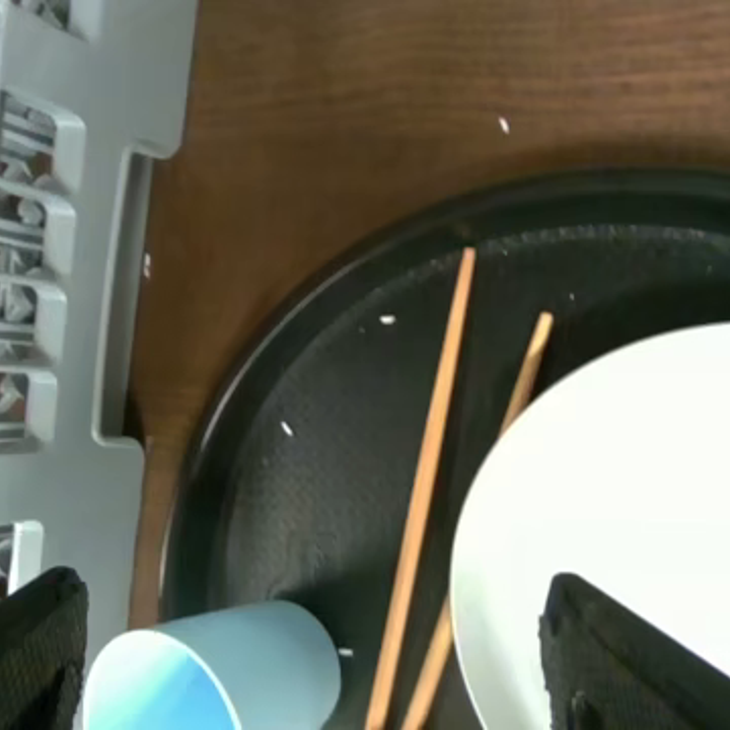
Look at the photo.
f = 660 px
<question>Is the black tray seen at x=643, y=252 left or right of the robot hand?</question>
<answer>right</answer>
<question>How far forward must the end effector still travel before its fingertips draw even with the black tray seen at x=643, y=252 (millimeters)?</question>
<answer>153 mm</answer>
